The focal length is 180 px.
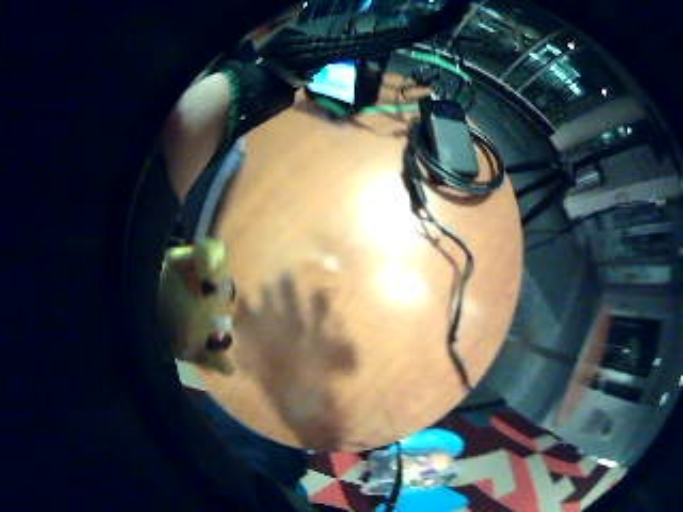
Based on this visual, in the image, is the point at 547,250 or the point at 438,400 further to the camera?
the point at 547,250

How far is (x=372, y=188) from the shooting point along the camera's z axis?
204 millimetres

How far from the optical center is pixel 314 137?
19.5 centimetres

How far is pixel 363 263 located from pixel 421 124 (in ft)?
0.71

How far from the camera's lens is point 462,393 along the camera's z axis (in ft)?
0.69

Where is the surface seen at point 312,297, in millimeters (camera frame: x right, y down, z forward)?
(-100, 45, 180)

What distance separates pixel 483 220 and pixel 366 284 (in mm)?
187

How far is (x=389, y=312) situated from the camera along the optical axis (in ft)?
0.65

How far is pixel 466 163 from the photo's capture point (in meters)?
0.20

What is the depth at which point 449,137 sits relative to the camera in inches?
7.74

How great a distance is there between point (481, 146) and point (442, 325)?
31.0 centimetres

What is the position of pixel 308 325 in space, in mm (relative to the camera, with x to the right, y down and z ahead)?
(-107, 78, 176)

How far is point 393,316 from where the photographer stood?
0.20 metres

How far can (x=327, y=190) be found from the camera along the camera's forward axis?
19.3 cm

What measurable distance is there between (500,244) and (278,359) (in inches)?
13.88

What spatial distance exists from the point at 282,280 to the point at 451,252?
0.21m

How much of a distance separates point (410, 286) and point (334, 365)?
0.453 ft

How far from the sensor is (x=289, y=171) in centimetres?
18.3

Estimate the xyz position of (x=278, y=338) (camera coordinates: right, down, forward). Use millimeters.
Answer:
(-149, 98, 165)

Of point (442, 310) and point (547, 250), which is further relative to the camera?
point (547, 250)
